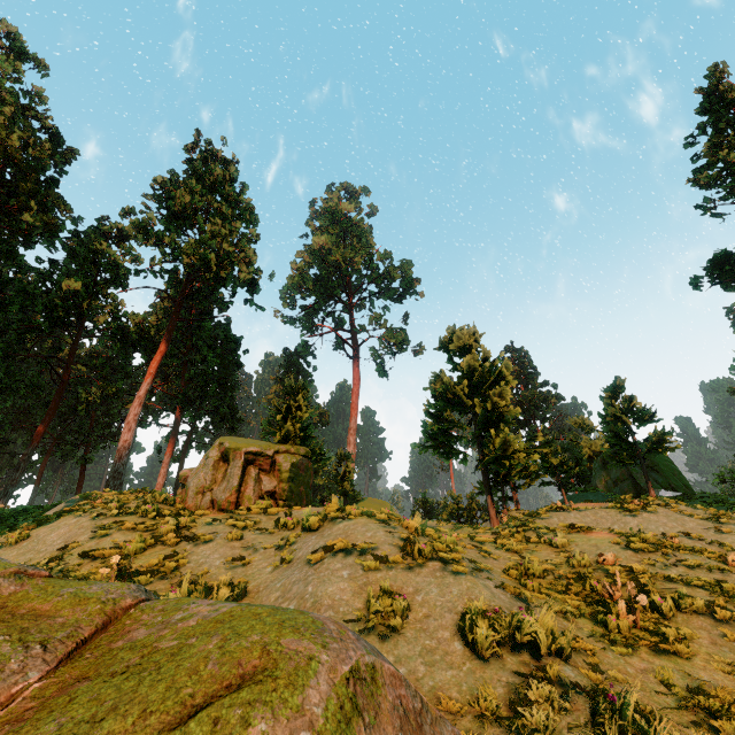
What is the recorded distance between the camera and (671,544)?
32.3 ft

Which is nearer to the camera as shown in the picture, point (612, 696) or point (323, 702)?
point (323, 702)

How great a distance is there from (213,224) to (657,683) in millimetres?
31238

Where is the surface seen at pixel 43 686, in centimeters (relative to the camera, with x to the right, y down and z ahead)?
(-170, 167, 192)

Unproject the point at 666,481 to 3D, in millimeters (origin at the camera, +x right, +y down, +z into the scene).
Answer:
(19487, 7443, 23938)

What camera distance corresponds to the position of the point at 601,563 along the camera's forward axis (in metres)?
9.08

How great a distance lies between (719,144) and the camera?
19438 millimetres

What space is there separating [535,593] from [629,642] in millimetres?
1737

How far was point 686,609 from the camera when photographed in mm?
6766

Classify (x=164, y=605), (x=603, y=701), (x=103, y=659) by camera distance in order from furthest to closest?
(x=603, y=701) → (x=164, y=605) → (x=103, y=659)

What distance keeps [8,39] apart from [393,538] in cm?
5028

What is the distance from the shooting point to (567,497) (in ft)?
71.5

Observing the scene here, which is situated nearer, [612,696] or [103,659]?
[103,659]

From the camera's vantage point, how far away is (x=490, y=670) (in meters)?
4.51

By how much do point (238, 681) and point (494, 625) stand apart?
446 cm

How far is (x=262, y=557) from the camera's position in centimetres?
811

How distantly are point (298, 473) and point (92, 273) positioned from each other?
95.8 feet

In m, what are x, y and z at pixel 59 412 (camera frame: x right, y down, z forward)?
(-38.54, 5.67, 45.94)

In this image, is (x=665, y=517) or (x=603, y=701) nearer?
(x=603, y=701)

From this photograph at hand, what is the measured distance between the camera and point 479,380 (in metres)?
18.1

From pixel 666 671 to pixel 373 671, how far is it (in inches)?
227

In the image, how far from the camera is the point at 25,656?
6.79 ft

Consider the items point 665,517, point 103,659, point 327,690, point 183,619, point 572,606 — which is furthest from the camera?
point 665,517
